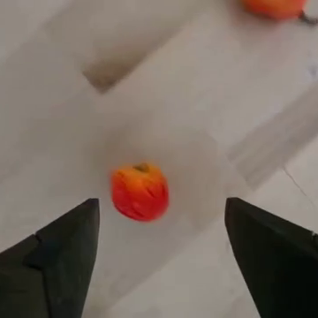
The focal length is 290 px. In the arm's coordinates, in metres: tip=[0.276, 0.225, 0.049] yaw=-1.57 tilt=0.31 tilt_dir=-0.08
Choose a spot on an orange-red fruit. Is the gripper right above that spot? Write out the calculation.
Orange-red fruit: pixel (140, 191)
Where the gripper would land: (155, 196)
Error right in the picture ≈ -0.008 m
Error up in the picture ≈ 0.002 m
Picture right, in the arm's axes = (cos(yaw), sin(yaw)) = (cos(-1.57), sin(-1.57)) = (0.001, -1.000)
Picture up, in the arm's axes = (-sin(yaw), cos(yaw)) = (1.000, 0.001)
Move = error right · picture right + error up · picture up = -0.008 · (0.001, -1.000) + 0.002 · (1.000, 0.001) = (0.002, 0.008) m
New position = tip + move = (0.276, 0.225) + (0.002, 0.008) = (0.278, 0.233) m
Distance to move = √(0.002² + 0.008²) = 0.008 m
Lined up (within 0.02 m)? 0.008 < 0.02, so yes
